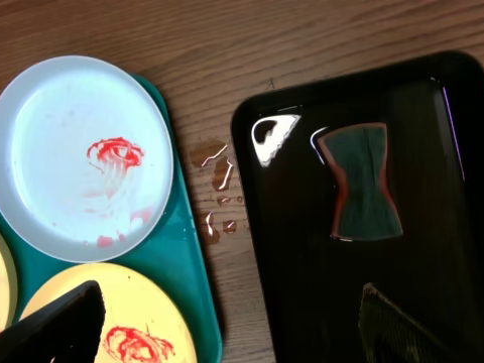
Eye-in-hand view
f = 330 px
To point right at the yellow plate @ <144, 334>, I need to shift 8.1 cm to the left and 18.6 cm down.
